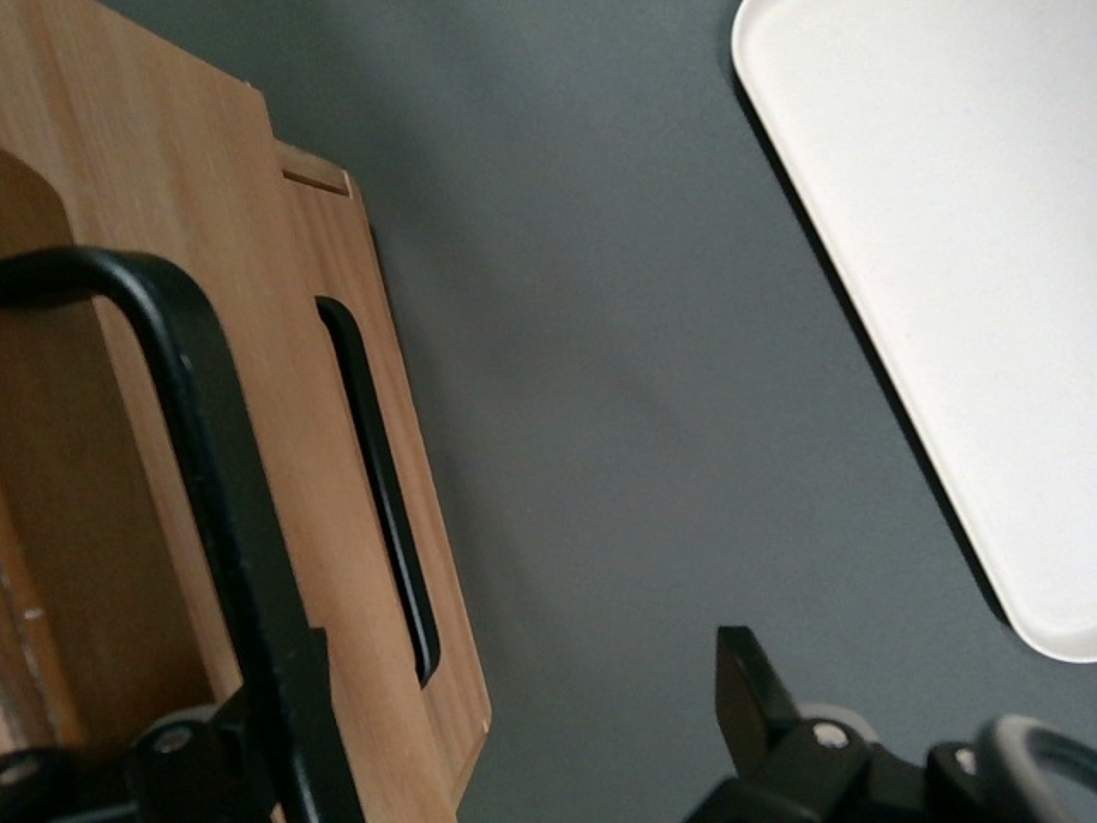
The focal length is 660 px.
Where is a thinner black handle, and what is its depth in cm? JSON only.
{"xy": [340, 324], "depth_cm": 25.5}
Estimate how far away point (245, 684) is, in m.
0.110
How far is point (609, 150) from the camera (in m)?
0.345
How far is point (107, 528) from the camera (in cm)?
13.2
